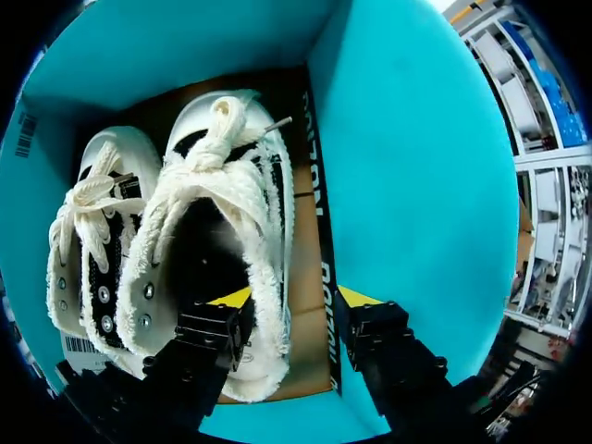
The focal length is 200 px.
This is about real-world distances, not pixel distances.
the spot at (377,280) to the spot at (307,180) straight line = 10.5 centimetres.
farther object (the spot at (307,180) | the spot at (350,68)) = The spot at (307,180).
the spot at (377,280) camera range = 10.2 centimetres.
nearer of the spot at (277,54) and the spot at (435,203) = The spot at (435,203).
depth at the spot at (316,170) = 15.5 centimetres.
